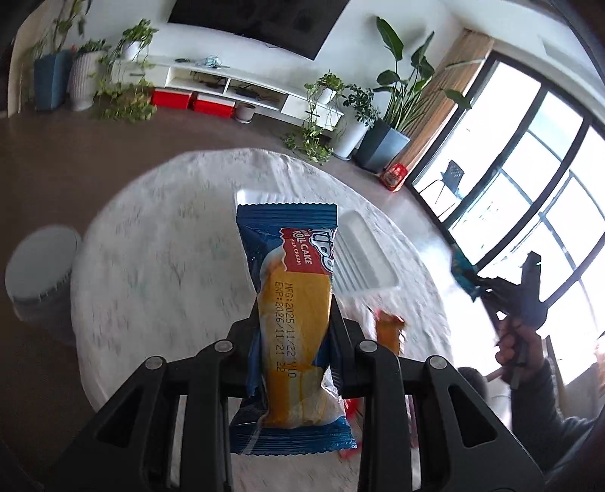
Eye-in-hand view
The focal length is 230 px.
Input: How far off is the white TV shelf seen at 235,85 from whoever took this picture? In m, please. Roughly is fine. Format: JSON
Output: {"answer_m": 1.63}
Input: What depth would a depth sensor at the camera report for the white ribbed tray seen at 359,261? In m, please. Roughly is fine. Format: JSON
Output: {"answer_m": 0.45}
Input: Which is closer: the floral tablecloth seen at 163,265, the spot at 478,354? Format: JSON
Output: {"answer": "floral tablecloth seen at 163,265"}
